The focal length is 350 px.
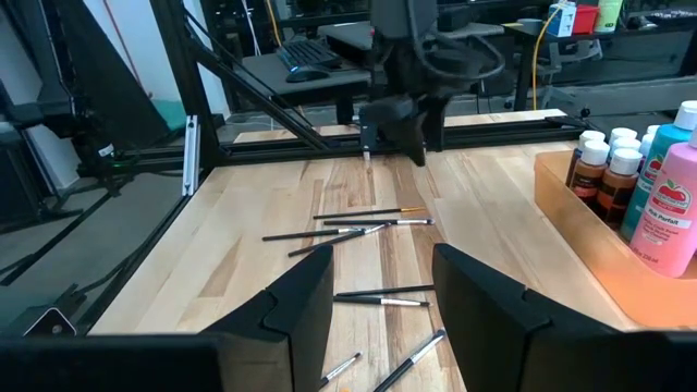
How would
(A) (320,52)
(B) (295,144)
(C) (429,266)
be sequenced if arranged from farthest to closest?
(A) (320,52) → (B) (295,144) → (C) (429,266)

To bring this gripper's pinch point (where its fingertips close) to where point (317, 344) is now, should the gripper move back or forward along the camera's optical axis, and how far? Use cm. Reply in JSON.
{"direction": "back", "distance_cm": 3.0}

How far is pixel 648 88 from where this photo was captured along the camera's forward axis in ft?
10.791

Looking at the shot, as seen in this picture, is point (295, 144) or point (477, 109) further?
point (477, 109)

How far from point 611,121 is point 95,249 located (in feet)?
11.275

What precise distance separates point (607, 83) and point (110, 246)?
425.7 centimetres

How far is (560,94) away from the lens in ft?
10.685

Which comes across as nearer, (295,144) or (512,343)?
(512,343)

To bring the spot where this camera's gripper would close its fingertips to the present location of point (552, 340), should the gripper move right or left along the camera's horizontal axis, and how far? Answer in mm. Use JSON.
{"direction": "right", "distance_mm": 19}

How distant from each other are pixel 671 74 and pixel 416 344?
4.596 metres

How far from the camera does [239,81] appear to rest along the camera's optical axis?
0.624 m

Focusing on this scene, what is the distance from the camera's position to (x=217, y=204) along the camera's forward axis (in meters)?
0.582

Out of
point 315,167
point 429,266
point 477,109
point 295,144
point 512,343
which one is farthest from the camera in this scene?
point 477,109

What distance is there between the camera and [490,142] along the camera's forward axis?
68.6 cm

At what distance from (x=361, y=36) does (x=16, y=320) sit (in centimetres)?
101.3

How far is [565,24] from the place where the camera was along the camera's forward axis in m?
1.911

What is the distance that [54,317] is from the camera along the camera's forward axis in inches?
13.75

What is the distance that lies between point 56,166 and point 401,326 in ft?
10.282

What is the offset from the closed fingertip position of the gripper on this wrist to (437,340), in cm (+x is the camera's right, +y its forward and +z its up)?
(6.6, 21.9, -11.7)

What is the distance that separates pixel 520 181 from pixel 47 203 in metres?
3.028

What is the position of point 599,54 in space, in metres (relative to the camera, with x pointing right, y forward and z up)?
(1.946, 2.787, 1.122)

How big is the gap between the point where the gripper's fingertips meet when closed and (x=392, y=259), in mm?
328

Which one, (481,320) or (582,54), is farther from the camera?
(582,54)

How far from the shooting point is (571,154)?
48.3cm

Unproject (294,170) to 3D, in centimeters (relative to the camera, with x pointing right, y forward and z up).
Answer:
(-11.5, 66.3, 4.7)

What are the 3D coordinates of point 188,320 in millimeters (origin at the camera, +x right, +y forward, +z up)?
(-178, 373, -133)

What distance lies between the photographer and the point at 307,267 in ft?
0.282
